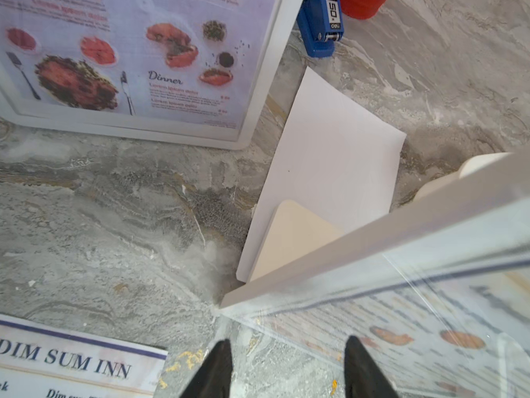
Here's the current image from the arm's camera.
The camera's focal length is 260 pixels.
1. I need to point straight at the pinkish SPECIAL MENU sheet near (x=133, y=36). How much left/right, how much up/down?
Left: 3.2 inches, up: 3.8 inches.
2. Is the DIM SUM INN menu near (x=9, y=373) leftwards compared to the claw? Answer yes or no.
Yes.
3. Q: lateral offset of the blue stapler from the end effector's fingertips.
Right: 1.2 inches.
4. gripper pushed 2 inches where it points... still short of the DIM SUM INN menu near (x=9, y=373)? Answer yes or no.
No.
